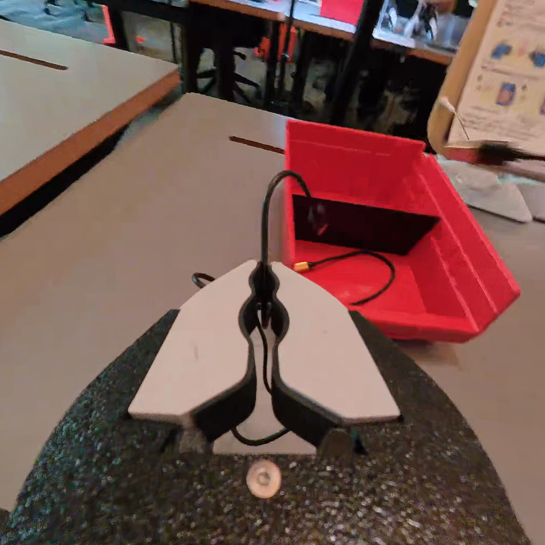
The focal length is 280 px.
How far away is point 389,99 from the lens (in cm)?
210.9

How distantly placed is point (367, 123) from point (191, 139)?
2.185 metres

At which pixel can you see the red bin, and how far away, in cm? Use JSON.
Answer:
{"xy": [358, 156], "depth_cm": 44.5}

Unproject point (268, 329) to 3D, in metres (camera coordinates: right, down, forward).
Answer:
(-0.005, 0.064, 0.303)

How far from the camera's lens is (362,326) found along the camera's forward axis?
88 millimetres

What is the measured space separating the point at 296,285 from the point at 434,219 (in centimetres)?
32.5

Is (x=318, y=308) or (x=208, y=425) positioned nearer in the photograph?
(x=208, y=425)

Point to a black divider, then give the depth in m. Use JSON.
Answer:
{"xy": [358, 225], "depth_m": 0.375}

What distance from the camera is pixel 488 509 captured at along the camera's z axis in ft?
0.155

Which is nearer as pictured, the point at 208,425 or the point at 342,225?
the point at 208,425

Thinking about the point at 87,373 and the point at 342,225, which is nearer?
the point at 87,373

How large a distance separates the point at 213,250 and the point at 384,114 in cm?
273.5

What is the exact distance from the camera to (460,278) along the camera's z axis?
31.7cm

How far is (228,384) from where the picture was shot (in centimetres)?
6.8

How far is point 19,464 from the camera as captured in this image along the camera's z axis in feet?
0.635

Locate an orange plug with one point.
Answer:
(302,267)

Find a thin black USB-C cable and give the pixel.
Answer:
[265,214]

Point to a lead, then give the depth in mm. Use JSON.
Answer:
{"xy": [498, 154], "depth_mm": 435}

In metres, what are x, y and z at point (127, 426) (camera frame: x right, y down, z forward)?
(-0.032, 0.034, 0.058)

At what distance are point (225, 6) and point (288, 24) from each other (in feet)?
1.035

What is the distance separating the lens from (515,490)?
0.788 feet

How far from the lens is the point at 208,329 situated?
85 mm
